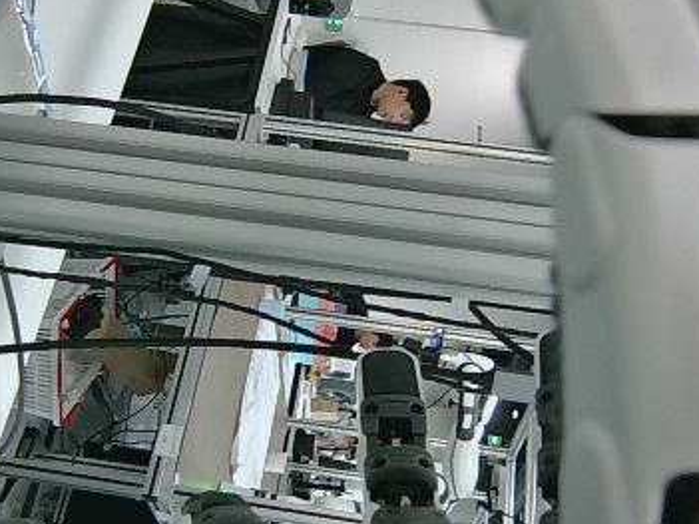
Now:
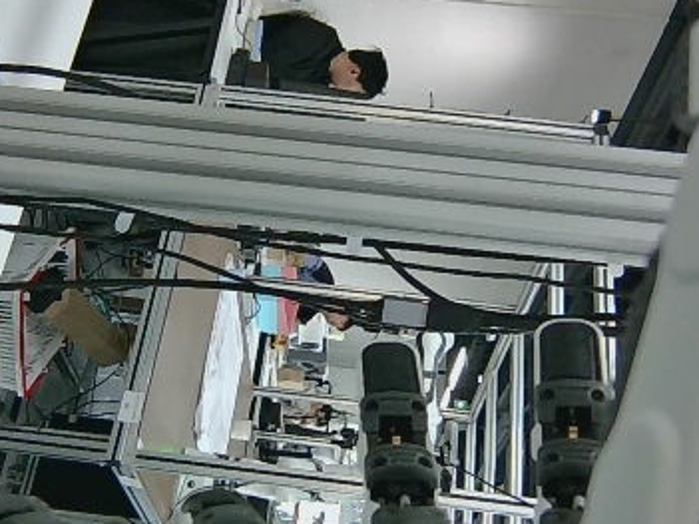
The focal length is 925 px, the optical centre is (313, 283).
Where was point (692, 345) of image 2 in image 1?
moved
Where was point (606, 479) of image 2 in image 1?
on the gripper
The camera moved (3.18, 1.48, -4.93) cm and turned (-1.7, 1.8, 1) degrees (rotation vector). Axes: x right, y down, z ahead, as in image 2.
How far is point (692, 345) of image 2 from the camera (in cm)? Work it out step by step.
Same point in image 1: it moved, so can't triangulate
Estimated depth ≈ 7.7 cm
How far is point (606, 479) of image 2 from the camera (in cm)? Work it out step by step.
Same point in image 1: it moves with the camera, so can't triangulate
Estimated depth ≈ 8.0 cm
